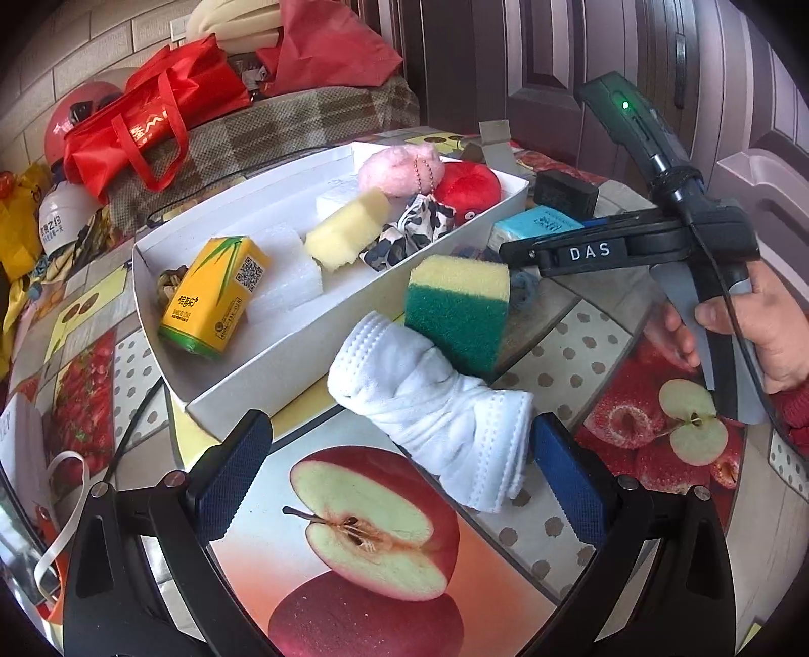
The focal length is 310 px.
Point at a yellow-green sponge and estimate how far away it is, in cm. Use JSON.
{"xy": [457, 309], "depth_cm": 11.2}
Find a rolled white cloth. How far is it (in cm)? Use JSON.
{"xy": [434, 409], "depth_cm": 10.2}
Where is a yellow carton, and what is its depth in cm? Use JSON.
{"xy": [213, 293], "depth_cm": 14.3}
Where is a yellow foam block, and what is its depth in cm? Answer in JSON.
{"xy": [349, 235], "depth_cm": 17.8}
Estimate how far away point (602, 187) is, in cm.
31.3
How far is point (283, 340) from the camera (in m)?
0.12
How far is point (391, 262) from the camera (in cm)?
17.4
